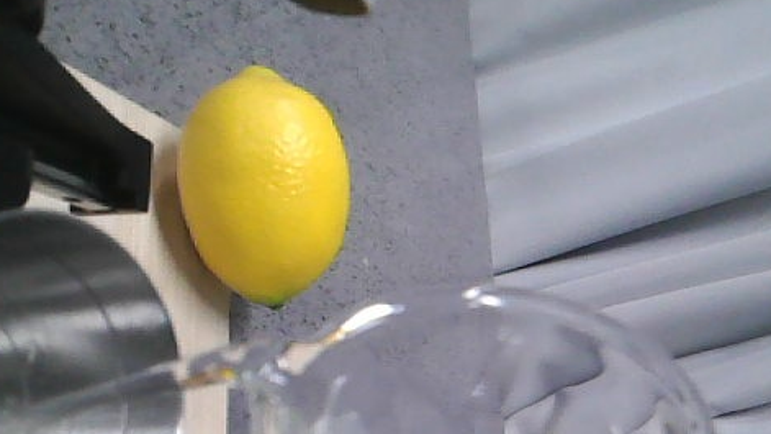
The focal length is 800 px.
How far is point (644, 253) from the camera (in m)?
0.627
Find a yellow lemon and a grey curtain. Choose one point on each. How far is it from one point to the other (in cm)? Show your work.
Yellow lemon: pixel (264, 184), depth ≈ 28.0 cm
Grey curtain: pixel (770, 169), depth ≈ 59.0 cm
Difference in the image plane ≈ 29.3 cm
Depth difference = 59.0 - 28.0 = 31.0 cm
Distance = sqrt(difference in the image plane^2 + depth difference^2) = sqrt(29.3^2 + 31.0^2) = 42.7 cm
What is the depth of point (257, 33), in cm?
42.4
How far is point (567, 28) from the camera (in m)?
0.712
